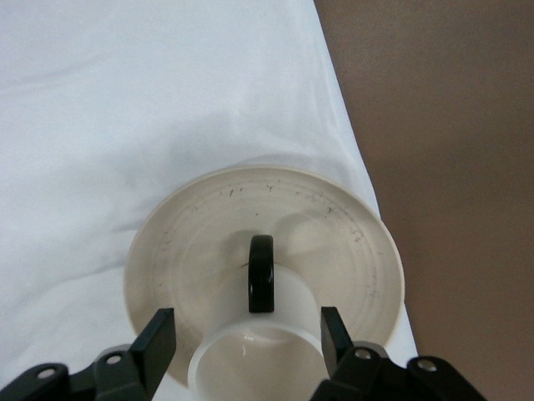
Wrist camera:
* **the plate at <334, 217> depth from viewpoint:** 0.259 meters
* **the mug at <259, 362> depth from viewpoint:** 0.285 meters
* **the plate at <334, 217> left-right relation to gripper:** right
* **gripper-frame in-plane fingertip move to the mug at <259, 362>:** right by 0.003 meters, down by 0.097 meters
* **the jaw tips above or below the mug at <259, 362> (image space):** above
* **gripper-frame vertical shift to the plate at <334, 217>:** up by 0.036 meters
